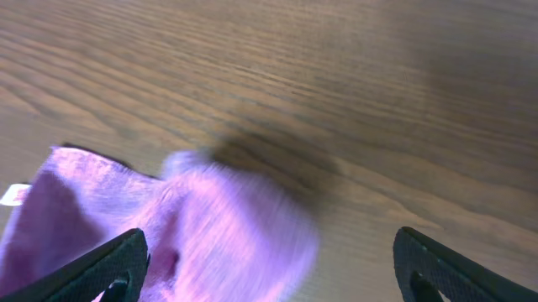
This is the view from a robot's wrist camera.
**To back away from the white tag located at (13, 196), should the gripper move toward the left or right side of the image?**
right

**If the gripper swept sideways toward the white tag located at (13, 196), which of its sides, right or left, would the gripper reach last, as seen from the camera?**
left

